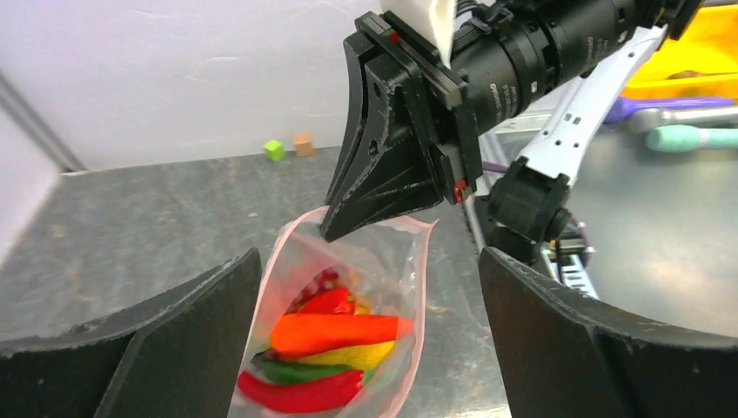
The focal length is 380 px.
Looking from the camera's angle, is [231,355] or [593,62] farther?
[593,62]

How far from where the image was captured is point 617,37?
7.78 inches

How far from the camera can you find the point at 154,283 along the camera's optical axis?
0.524m

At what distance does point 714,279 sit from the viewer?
47.7 cm

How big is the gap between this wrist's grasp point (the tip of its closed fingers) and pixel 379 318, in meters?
0.199

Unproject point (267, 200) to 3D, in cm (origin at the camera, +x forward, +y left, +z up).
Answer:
(61.4, 17.5, 1.5)

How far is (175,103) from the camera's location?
0.650 m

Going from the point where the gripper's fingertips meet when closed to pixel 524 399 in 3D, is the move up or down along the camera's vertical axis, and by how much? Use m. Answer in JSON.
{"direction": "down", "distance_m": 0.035}

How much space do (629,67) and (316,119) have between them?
1.595 ft

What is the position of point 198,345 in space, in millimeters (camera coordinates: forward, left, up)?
(95, 45, -34)

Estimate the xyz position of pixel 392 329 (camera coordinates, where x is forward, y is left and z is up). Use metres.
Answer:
(0.324, -0.015, -0.103)

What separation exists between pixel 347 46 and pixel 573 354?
0.540 feet

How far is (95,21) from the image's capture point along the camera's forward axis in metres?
0.541

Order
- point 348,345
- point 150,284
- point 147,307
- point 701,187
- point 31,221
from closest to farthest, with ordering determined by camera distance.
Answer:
point 147,307 → point 348,345 → point 150,284 → point 701,187 → point 31,221

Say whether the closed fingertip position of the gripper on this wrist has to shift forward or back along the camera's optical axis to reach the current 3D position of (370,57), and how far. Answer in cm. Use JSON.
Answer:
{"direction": "forward", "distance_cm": 3.1}

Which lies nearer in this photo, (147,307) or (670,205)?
(147,307)

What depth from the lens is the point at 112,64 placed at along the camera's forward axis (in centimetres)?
58.9

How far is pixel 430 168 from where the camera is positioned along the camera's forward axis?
210 mm

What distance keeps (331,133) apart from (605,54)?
0.557 meters

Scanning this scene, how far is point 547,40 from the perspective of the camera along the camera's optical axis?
7.38 inches

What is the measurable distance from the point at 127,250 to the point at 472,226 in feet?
1.704

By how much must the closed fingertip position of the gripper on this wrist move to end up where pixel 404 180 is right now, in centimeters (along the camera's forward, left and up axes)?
(7.0, -1.9, 3.6)

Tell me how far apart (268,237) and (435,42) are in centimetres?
46.1

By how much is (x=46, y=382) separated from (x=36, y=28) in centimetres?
72.3

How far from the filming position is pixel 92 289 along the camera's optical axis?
1.717 feet

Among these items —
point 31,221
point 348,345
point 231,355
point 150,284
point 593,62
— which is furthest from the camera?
point 31,221

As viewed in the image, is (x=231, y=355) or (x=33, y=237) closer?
(x=231, y=355)
